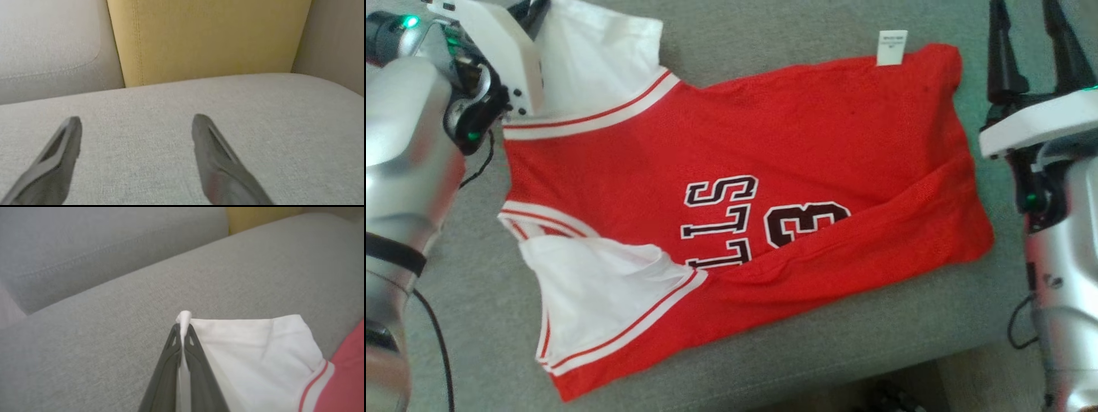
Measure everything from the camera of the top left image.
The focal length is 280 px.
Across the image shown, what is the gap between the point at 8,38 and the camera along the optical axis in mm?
494

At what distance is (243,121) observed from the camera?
293 millimetres

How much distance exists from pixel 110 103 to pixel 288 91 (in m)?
0.22

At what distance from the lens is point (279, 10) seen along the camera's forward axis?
444mm

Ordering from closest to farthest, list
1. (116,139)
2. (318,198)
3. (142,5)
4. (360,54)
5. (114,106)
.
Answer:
(318,198), (116,139), (114,106), (142,5), (360,54)

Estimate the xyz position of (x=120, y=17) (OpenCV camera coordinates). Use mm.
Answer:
(-100, -141, 442)

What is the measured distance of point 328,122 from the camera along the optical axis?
11.97 inches

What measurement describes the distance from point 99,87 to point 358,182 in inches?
15.62

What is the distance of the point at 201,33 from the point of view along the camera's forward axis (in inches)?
16.82

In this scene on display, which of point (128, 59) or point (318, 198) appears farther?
point (128, 59)

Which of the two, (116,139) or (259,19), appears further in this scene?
(259,19)

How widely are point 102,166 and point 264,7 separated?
33.9cm

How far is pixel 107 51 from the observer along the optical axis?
533mm

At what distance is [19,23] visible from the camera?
21.58 inches

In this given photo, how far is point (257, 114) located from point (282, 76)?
12.7 centimetres

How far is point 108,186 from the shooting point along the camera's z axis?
0.21m

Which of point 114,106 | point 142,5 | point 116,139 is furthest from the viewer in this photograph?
point 142,5

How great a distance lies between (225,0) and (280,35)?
125 mm

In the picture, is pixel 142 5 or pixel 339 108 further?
pixel 142 5

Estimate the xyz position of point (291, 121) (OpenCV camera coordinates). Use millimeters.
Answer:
(109, 19, 300)

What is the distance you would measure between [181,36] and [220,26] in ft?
0.20

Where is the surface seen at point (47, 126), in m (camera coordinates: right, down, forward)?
(-0.143, 0.026, 0.273)

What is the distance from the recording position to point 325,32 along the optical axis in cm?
47.2
